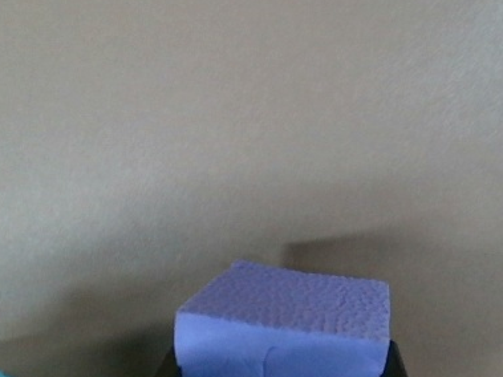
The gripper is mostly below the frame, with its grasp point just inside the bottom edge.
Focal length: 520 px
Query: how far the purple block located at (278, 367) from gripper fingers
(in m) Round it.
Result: 0.04 metres
